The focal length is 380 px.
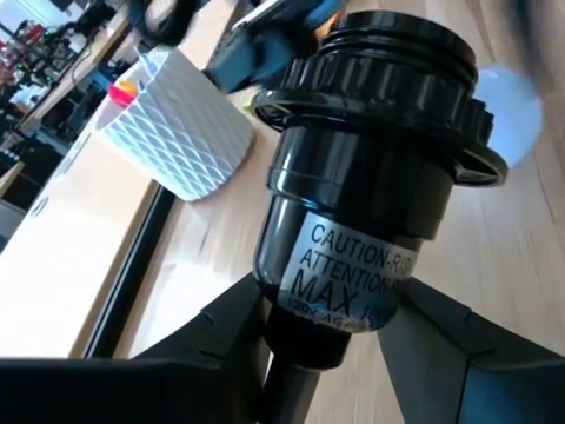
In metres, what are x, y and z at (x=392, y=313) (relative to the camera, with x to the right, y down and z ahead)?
(0.024, 0.022, 0.081)

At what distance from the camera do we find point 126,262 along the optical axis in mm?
420

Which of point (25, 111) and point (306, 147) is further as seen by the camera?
point (25, 111)

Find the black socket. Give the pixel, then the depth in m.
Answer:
(373, 177), 0.073 m

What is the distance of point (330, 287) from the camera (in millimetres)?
75

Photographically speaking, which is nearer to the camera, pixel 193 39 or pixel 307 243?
pixel 307 243

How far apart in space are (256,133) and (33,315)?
47.7 centimetres

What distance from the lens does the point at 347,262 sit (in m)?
0.074

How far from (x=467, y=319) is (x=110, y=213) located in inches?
26.34

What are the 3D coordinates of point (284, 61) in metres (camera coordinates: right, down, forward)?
(0.001, -0.075, 0.190)

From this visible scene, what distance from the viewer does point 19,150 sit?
334.5cm

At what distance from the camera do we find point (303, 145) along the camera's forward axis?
3.14 inches

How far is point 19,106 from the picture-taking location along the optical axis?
130.27 inches

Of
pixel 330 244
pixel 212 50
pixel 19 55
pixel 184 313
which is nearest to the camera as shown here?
pixel 330 244

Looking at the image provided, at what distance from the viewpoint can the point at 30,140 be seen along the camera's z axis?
3332 mm

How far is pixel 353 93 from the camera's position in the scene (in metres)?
0.072

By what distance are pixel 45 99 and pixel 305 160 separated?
362.9 centimetres

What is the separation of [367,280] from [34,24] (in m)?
4.661
